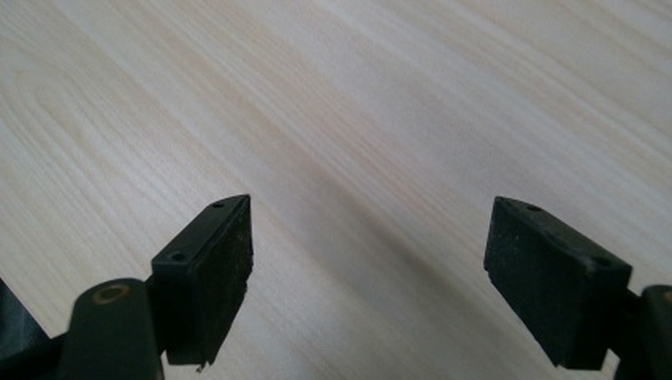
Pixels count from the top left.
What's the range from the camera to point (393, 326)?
13.2cm

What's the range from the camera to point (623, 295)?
6.2cm

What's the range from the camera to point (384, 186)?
13.8cm

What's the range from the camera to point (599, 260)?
6.3cm

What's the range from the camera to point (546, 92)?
13.4cm

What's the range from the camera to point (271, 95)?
14.8cm

